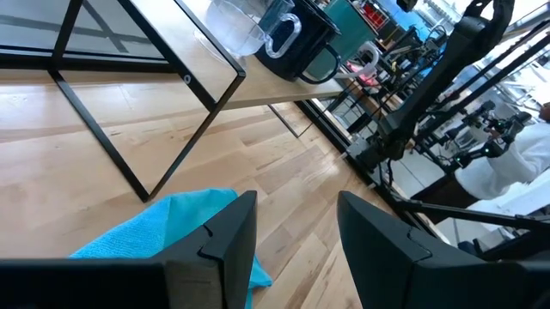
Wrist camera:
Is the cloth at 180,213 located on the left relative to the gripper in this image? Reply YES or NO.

YES

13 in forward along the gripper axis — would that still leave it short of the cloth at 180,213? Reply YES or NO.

NO

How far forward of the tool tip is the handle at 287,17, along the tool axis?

The handle at 287,17: 20.8 cm.

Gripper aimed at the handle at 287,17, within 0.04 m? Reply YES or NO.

NO

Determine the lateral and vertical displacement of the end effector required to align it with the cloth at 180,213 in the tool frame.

Go 11.1 cm left and 9.9 cm down.

